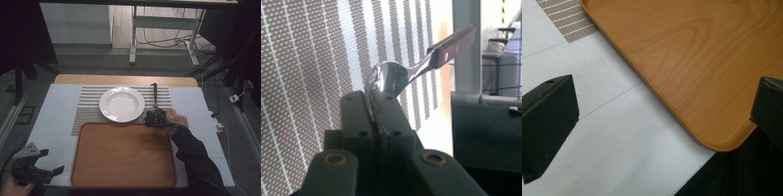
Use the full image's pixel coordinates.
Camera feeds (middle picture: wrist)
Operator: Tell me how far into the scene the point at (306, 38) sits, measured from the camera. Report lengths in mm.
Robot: ~132 mm
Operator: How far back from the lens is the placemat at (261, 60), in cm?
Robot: ~10.9 cm
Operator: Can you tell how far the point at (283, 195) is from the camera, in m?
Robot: ~0.130 m
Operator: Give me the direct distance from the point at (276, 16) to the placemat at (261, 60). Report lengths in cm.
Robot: ~2.0 cm
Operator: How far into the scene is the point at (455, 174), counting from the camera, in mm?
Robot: ~69 mm
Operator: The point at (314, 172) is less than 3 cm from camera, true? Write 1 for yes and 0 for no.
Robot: 0
